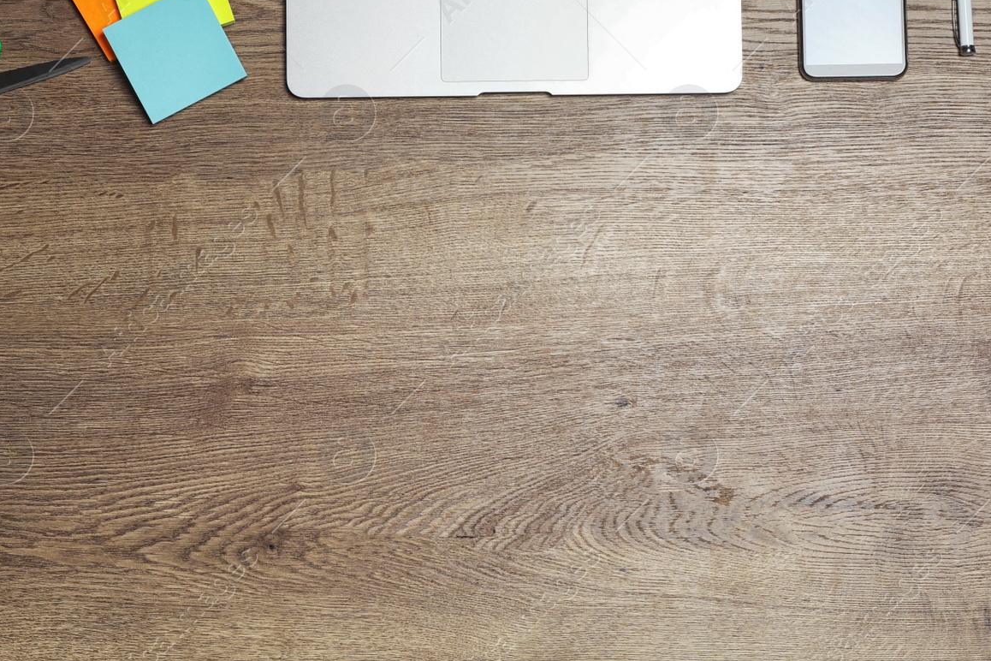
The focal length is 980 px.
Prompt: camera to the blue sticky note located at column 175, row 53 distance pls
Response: Approximately 27.7 inches.

